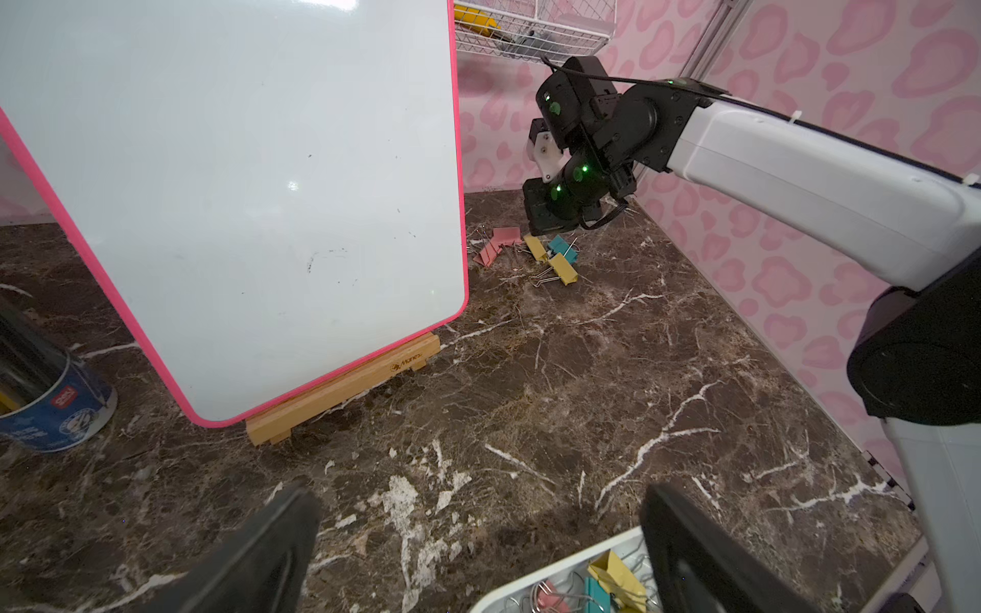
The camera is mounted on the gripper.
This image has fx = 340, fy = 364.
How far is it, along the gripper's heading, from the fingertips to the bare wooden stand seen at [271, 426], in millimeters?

158 mm

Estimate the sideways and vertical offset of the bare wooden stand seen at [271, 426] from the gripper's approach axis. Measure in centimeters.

left by 18.0 cm; down by 13.4 cm

